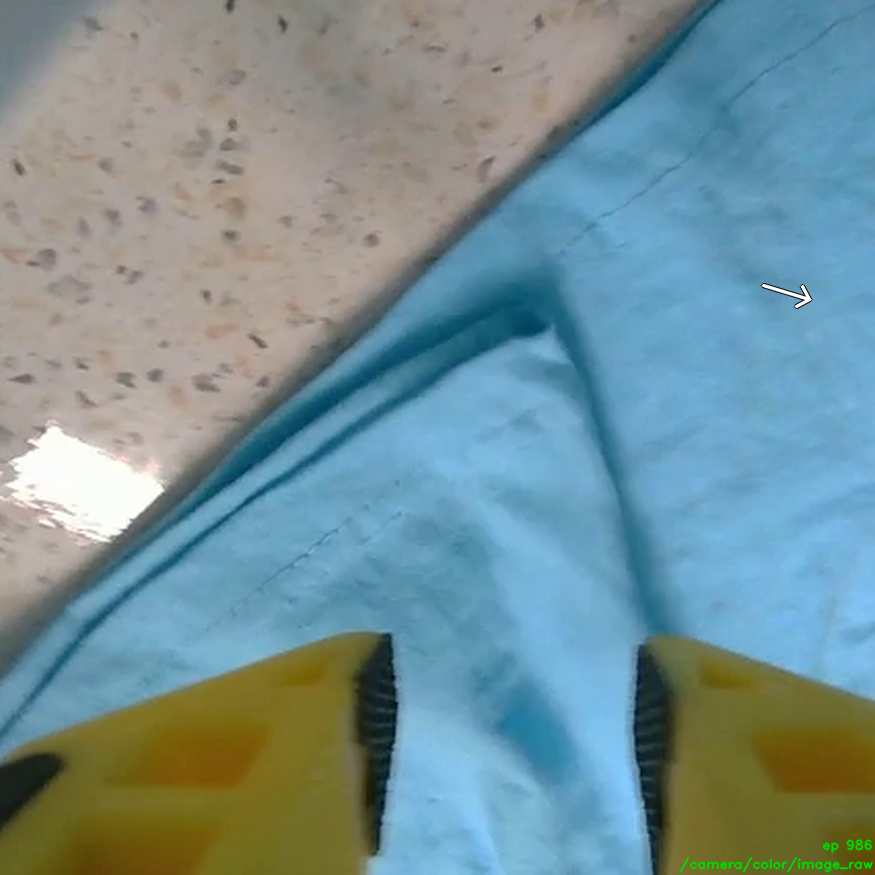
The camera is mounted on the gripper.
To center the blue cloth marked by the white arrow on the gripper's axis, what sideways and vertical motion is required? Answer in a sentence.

The planar move that aligns the end effector with the blue cloth marked by the white arrow is 58 mm to the right and 16 mm up.

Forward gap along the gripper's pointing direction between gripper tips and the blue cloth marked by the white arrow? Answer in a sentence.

Counting only the direction the gripper points, the blue cloth marked by the white arrow is ahead of the jaw tips by 80 mm.

